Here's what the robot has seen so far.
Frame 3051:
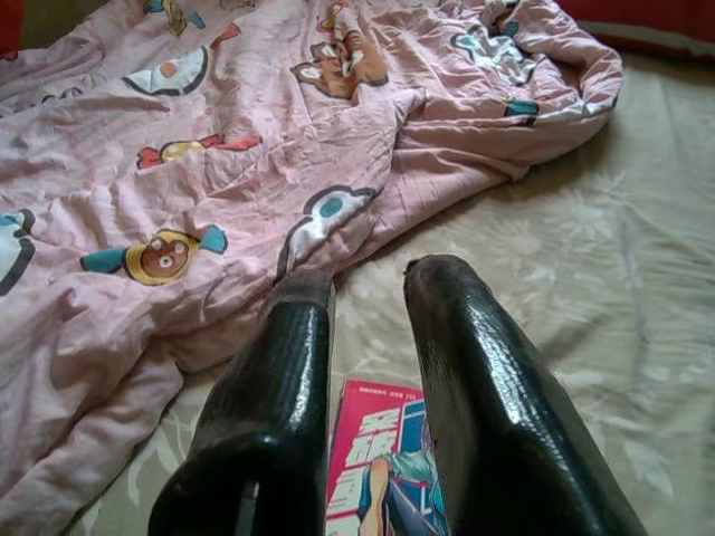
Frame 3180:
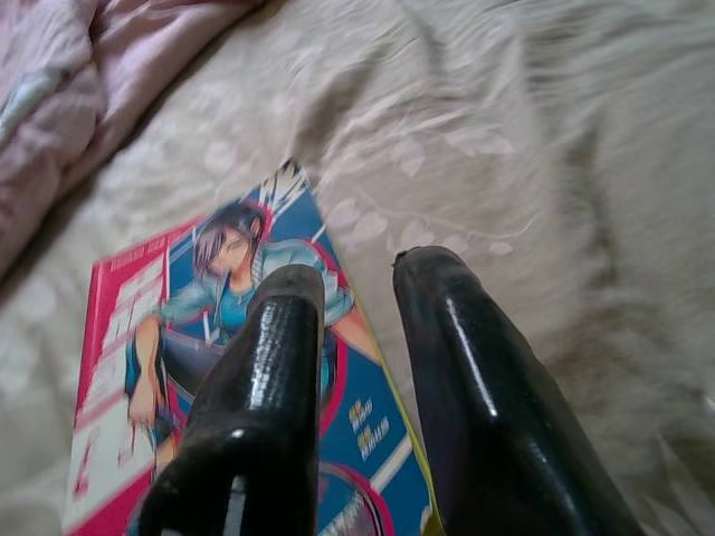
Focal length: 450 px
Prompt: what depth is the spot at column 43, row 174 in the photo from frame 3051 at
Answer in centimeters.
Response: 47.0 centimeters.

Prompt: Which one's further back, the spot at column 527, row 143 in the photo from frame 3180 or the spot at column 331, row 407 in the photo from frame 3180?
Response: The spot at column 527, row 143 in the photo from frame 3180.

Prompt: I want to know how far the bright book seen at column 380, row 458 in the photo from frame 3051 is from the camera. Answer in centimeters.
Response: 29.5 centimeters.

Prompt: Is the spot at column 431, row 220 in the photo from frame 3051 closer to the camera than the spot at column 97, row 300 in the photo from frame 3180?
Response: No.

